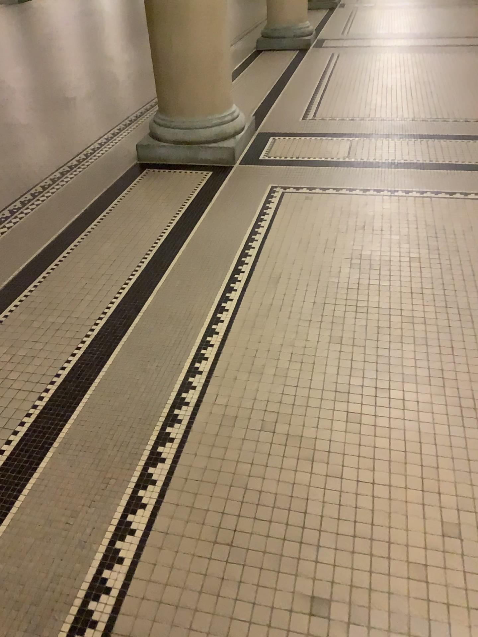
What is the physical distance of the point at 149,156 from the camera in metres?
3.77

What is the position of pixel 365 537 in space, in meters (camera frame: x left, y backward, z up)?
(-0.33, -1.38, -0.59)

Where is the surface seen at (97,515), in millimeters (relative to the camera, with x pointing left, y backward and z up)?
(392, -1472, -567)

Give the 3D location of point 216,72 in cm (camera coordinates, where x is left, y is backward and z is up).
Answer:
(14, -355, 161)

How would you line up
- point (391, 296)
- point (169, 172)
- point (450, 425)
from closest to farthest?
point (450, 425), point (391, 296), point (169, 172)

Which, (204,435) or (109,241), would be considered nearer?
(204,435)

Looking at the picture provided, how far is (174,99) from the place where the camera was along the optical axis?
360 centimetres

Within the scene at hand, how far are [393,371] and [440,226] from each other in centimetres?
122

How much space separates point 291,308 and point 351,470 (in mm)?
852

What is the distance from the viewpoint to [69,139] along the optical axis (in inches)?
180

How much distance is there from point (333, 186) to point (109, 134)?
2.30 meters

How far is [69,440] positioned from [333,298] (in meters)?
1.22

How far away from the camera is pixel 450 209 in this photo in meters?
2.96

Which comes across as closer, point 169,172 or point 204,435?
point 204,435

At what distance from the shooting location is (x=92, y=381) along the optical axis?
1935 millimetres

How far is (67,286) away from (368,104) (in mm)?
3467

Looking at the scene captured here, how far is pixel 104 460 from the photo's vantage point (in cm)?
163

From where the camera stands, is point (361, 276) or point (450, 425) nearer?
point (450, 425)

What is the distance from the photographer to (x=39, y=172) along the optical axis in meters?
3.89

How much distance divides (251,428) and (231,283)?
0.89m

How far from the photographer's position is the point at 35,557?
138 centimetres

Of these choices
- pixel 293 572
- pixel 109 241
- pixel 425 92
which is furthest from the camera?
pixel 425 92

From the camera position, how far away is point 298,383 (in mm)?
1874
